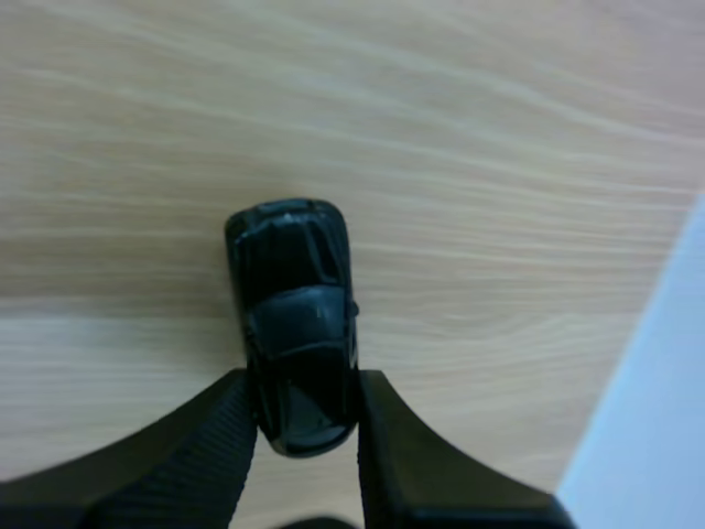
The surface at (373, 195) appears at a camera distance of 13 cm.
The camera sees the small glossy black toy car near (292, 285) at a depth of 10 cm.
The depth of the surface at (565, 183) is 16 cm.
